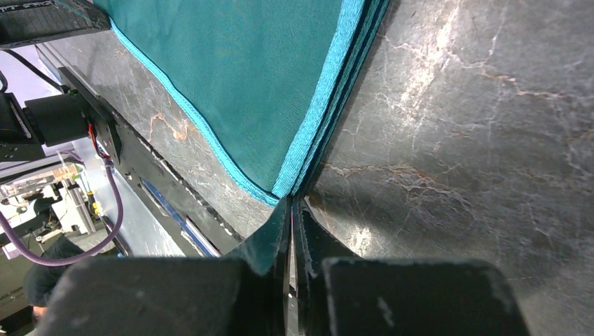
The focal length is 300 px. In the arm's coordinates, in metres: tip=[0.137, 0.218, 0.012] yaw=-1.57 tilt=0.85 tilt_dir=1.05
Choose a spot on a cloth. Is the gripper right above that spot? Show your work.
Cloth: at (252, 61)
Going straight down, the gripper lands at: (302, 197)
Gap right in the image ≈ -0.032 m
Gap up in the image ≈ 0.063 m
Image right, in the arm's axes = (cos(yaw), sin(yaw)) = (cos(-1.57), sin(-1.57)) = (0.001, -1.000)
Image up, in the arm's axes = (-sin(yaw), cos(yaw)) = (1.000, 0.001)
Move = gap right × image right + gap up × image up = -0.032 × (0.001, -1.000) + 0.063 × (1.000, 0.001) = (0.063, 0.032) m
Goal = tip + move = (0.137, 0.218) + (0.063, 0.032) = (0.200, 0.250) m
Length of the move = √(0.063² + 0.032²) = 0.071 m
Lined up (within 0.02 m)? 0.071 ≥ 0.02, so no
